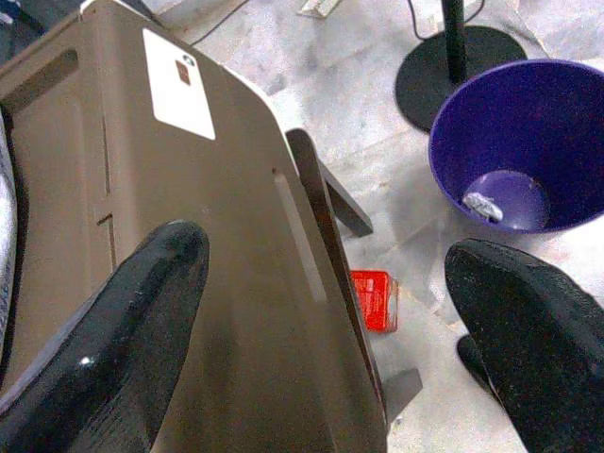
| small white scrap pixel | (x=481, y=203) |
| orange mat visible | nope |
